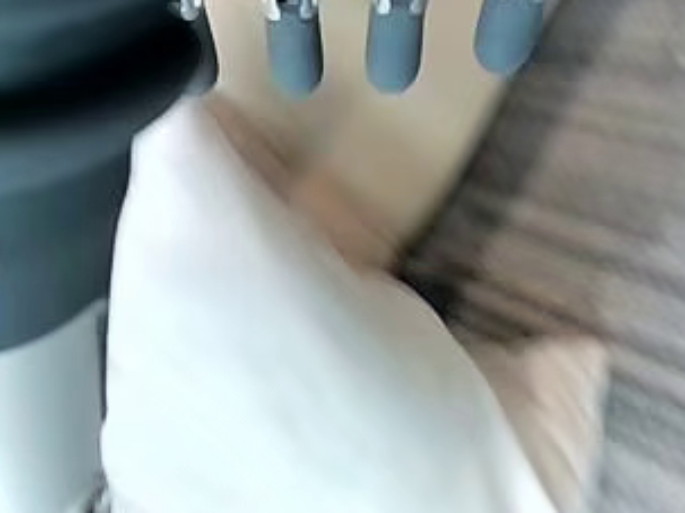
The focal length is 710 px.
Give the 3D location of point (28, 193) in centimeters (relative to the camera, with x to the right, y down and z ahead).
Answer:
(-2.1, -0.4, 4.6)

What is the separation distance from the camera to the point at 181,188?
0.267 m

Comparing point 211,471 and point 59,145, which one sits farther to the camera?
point 211,471

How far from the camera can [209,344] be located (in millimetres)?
271

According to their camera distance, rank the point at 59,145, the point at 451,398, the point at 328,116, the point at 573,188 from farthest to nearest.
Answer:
the point at 573,188, the point at 328,116, the point at 451,398, the point at 59,145

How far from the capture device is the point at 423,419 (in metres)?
0.328

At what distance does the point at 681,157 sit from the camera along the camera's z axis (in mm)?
542

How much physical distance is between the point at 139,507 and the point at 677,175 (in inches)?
17.36

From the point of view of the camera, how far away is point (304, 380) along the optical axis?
283mm

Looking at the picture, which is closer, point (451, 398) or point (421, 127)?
point (451, 398)

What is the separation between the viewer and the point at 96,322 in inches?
2.43

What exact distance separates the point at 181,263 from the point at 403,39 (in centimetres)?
13.7

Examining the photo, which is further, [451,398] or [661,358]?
[661,358]

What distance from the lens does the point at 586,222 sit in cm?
55.7

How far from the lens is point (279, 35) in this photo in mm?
166

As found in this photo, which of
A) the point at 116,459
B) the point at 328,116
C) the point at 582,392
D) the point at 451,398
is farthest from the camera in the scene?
the point at 582,392

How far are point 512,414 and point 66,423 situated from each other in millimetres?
396

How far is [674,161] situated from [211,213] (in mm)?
400

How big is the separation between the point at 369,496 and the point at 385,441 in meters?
0.023

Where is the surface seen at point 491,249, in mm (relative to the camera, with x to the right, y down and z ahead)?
(116, -6, 582)

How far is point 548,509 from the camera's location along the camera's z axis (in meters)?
0.411

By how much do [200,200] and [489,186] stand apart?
0.377 meters

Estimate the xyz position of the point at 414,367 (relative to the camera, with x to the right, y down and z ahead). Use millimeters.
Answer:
(32, 49, 329)
